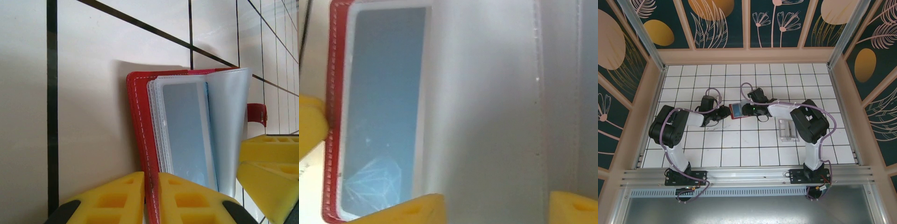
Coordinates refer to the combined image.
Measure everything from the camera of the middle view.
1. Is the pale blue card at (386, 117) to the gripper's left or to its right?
left
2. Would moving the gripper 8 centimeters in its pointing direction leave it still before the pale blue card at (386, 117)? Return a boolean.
False
